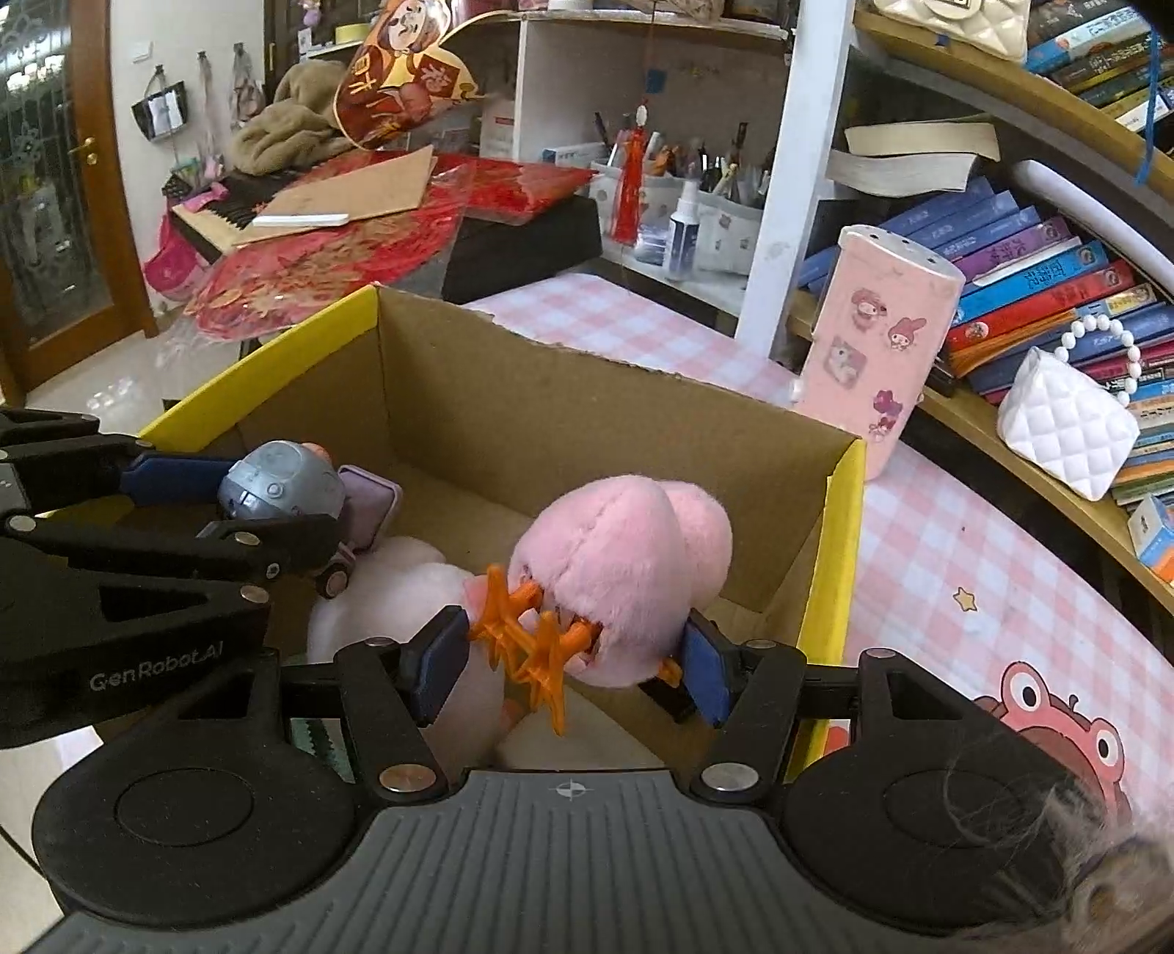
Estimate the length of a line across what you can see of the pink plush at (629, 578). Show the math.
Physical size: about 4.1 cm
Edge pixels: (543, 510), (684, 621)
Size in the image = sqrt((684 - 543)^2 + (621 - 510)^2) = 179 px
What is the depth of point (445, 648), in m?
0.104
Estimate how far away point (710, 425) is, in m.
0.208
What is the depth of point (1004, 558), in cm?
30.4
